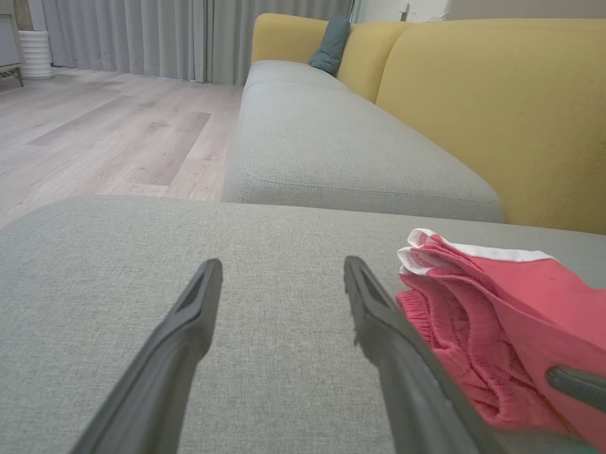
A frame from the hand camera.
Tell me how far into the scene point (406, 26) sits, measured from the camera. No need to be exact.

1430 millimetres

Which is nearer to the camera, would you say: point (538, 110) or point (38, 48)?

Point (538, 110)

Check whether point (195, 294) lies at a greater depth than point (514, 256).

No

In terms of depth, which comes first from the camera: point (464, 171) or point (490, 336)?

Point (490, 336)

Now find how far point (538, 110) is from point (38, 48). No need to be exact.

3371 millimetres

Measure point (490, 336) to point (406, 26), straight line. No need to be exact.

1621 millimetres

